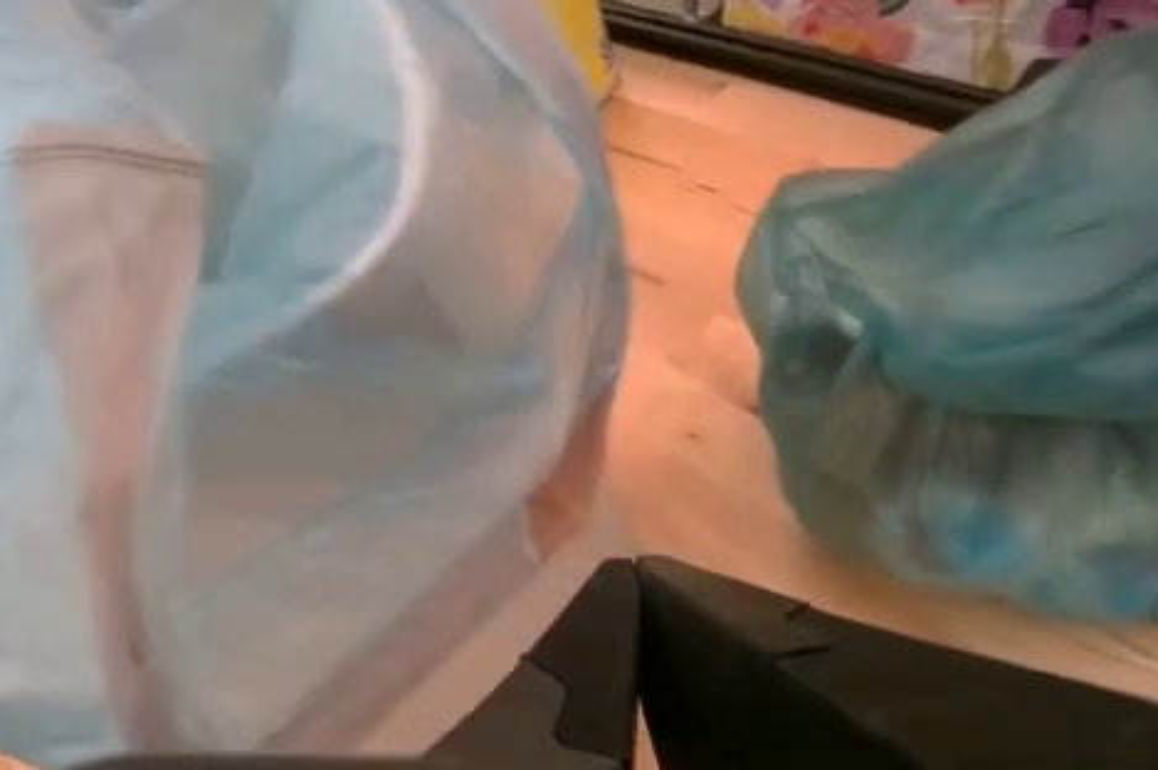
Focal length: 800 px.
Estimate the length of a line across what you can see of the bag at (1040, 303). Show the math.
True size ≈ 18.5 cm
Edges: (1040, 85), (1040, 605)
Size in pixels = 605 - 85 = 520 px
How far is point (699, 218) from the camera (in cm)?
52.7
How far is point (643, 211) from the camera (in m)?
0.55
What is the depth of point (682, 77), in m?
0.61
